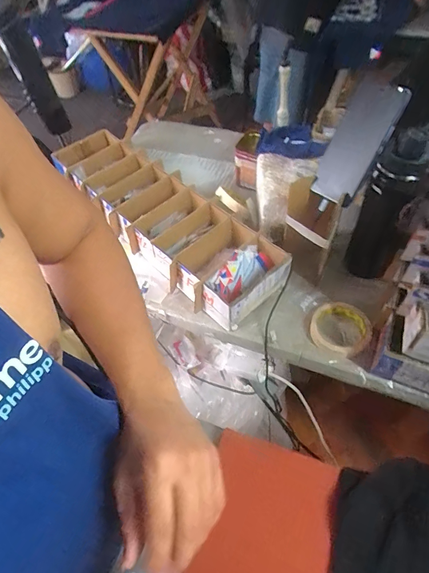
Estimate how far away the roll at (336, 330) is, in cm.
60.5
